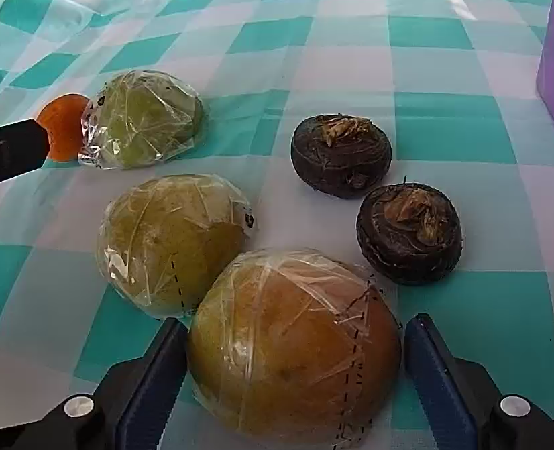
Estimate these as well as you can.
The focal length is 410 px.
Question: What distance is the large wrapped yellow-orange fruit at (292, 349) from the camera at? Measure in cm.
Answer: 10

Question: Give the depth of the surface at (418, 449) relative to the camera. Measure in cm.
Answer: 10

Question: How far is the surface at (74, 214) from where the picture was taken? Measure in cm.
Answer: 19

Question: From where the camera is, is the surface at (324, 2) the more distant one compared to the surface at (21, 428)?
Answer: Yes.

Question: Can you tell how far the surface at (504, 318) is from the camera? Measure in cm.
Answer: 12

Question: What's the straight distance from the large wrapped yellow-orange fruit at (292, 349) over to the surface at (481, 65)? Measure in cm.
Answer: 21

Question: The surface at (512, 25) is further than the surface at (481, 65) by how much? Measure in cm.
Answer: 3

